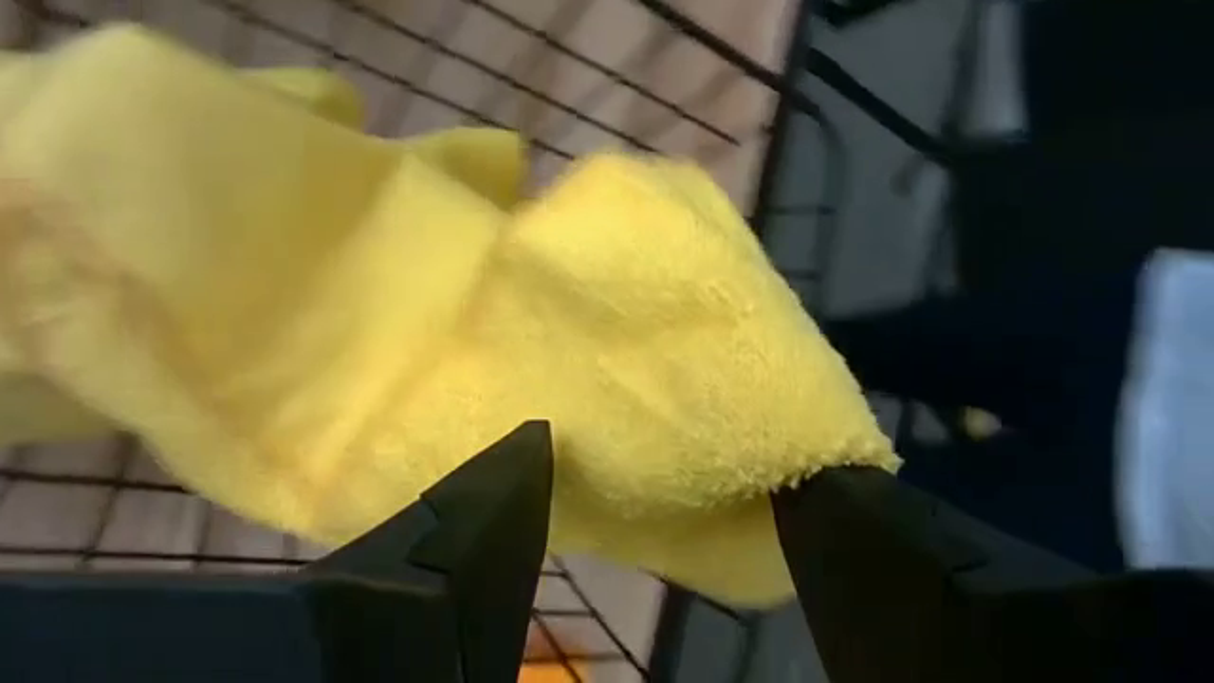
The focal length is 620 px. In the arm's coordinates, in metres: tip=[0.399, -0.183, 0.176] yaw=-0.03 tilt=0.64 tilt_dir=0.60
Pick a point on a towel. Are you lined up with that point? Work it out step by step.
Towel: pixel (653, 397)
Spot straight below the gripper: (668, 455)
Gap right in the picture ≈ -0.006 m
Gap up in the picture ≈ 0.011 m
Picture right, in the arm's axes = (cos(yaw), sin(yaw)) = (cos(-0.03), sin(-0.03)) = (1.000, -0.030)
Picture up, in the arm's axes = (-sin(yaw), cos(yaw)) = (0.030, 1.000)
Move = gap right × picture right + gap up × picture up = -0.006 × (1.000, -0.030) + 0.011 × (0.030, 1.000) = (-0.006, 0.011) m
Goal = tip + move = (0.399, -0.183) + (-0.006, 0.011) = (0.393, -0.172) m
Distance to move = √((-0.006)² + 0.011²) = 0.013 m
Lined up (within 0.02 m)? 0.013 < 0.02, so yes
